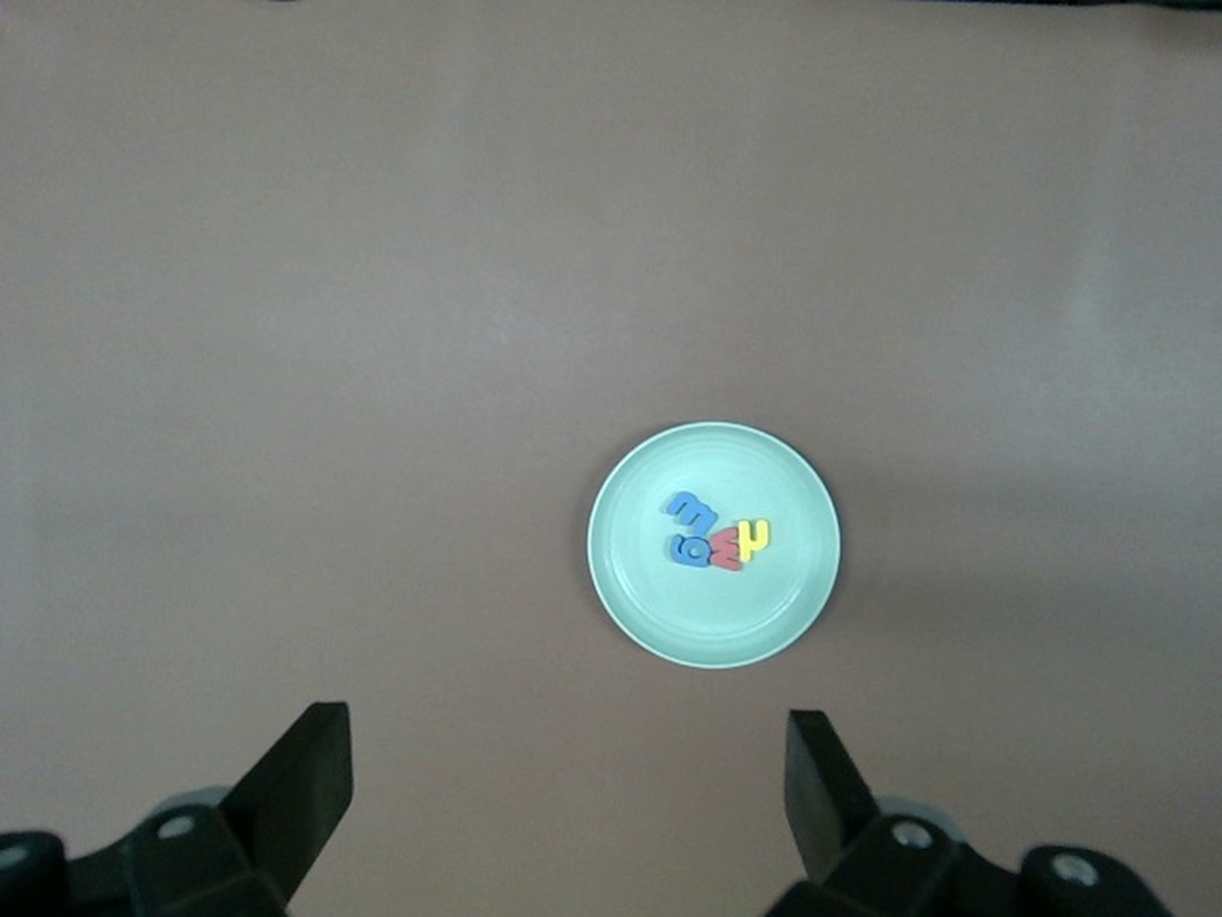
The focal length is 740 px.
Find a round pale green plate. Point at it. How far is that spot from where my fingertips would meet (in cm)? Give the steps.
Where the fingertips would meet: pixel (570, 746), depth ≈ 16.4 cm
Round pale green plate: pixel (697, 616), depth ≈ 61.5 cm
Ahead = object depth - fingertip depth = 61.5 - 16.4 = 45.1 cm
Right of the fingertips ≈ 7.7 cm
Down from the fingertips ≈ 6.2 cm
Total distance = sqrt(ahead^2 + right^2 + down^2) = sqrt(45.1^2 + 7.7^2 + 6.2^2) = 46.2 cm
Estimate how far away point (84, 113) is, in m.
0.64
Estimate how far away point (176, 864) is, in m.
0.10
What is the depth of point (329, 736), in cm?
13.8
